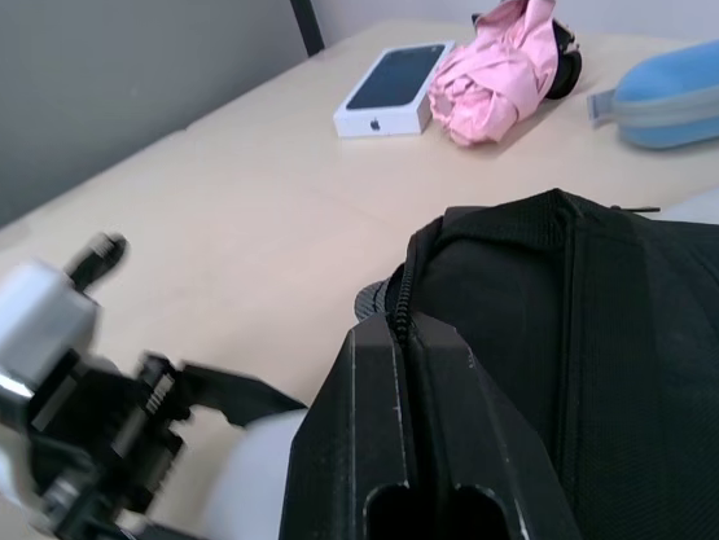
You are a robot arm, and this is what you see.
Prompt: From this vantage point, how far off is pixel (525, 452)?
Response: 0.061 m from the camera.

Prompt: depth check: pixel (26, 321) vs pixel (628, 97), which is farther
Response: Pixel (628, 97) is the farther one.

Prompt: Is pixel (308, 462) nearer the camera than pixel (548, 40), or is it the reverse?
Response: It's pixel (308, 462).

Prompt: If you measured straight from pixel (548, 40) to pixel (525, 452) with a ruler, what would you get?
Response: Close to 0.466 m.

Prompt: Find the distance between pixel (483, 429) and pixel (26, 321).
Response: Straight line: 0.152 m.

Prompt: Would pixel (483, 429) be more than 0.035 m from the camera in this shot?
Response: Yep

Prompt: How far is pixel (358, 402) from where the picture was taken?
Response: Close to 0.065 m.

